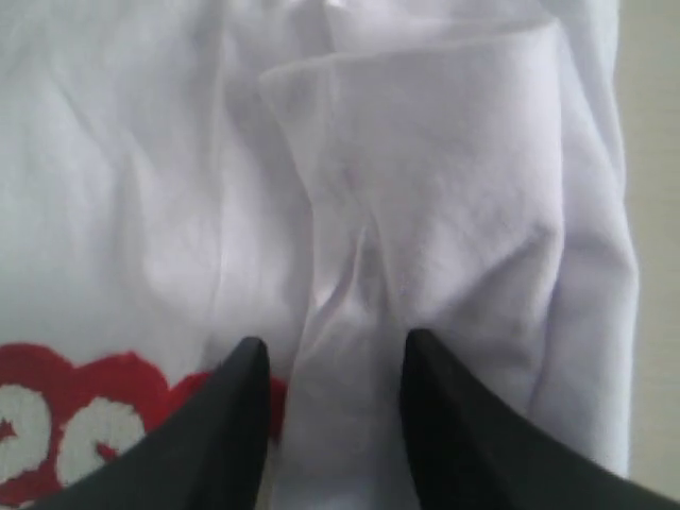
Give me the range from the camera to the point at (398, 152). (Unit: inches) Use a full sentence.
The point at (398, 152) appears at a camera distance of 4.6 in.
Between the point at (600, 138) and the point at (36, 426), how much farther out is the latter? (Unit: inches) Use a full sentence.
The point at (36, 426) is farther from the camera than the point at (600, 138) by 0.9 in.
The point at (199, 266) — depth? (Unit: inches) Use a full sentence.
The point at (199, 266) sits 5.3 in from the camera.
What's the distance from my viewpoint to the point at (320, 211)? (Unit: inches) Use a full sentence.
The distance from the camera to the point at (320, 211) is 4.9 in.
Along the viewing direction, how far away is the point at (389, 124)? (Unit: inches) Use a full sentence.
The depth at the point at (389, 124) is 4.9 in.
